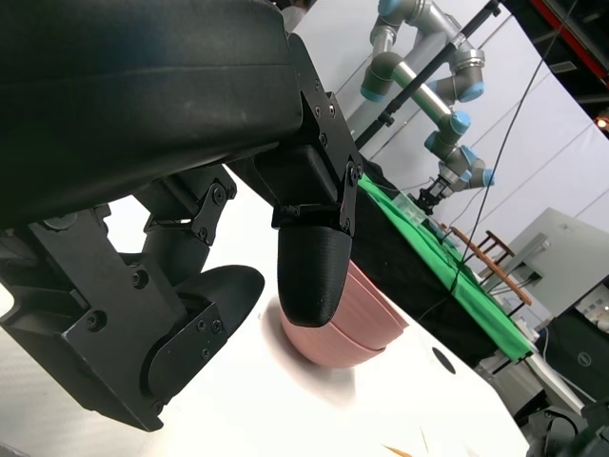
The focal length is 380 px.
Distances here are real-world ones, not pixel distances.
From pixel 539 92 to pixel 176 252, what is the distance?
8.130 ft

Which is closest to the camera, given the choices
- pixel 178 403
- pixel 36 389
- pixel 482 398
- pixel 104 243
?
pixel 104 243

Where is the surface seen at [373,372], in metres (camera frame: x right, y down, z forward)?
(0.076, 0.173, 0.450)

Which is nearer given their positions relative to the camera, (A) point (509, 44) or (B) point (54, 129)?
(B) point (54, 129)

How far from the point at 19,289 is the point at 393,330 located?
292mm

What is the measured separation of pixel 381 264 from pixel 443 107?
66.0 cm

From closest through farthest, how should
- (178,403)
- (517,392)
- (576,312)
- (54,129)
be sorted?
(54,129)
(178,403)
(517,392)
(576,312)

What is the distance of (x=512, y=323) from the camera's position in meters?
1.255

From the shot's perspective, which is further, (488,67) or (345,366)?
(488,67)

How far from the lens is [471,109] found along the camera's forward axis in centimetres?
212.5

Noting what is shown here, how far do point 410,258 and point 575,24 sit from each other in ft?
12.234

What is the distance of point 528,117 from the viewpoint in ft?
6.971

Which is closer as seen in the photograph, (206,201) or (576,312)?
(206,201)

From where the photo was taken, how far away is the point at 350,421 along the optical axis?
0.335 m

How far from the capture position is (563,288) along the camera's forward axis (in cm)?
147.7

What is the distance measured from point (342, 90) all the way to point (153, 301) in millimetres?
2136

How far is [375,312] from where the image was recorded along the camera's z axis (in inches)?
12.44

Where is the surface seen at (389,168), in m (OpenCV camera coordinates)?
(0.439, -0.326, 2.074)

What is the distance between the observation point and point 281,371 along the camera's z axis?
0.319m

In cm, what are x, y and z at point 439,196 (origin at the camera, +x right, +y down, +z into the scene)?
(50.5, -12.4, 147.0)

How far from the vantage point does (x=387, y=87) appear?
149.6cm

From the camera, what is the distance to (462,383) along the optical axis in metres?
0.687

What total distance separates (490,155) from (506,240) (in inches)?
21.84
